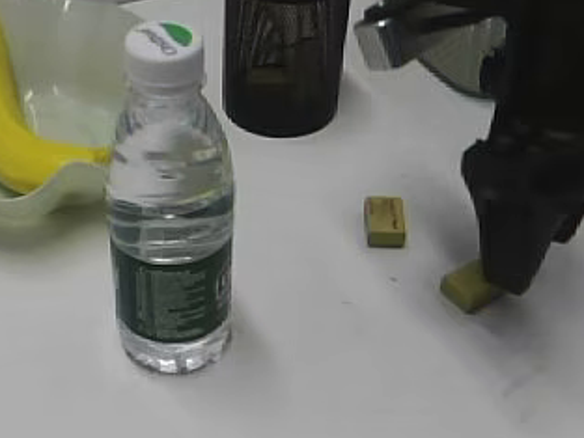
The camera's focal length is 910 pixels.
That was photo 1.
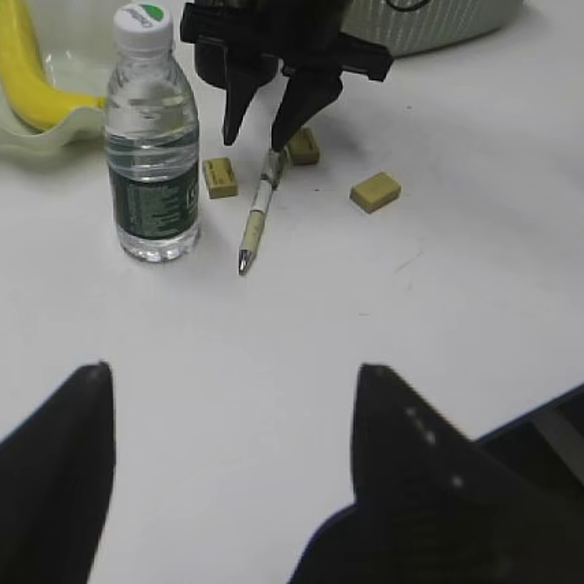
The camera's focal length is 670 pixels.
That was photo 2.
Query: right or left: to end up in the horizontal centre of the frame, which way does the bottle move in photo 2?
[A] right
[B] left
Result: [A] right
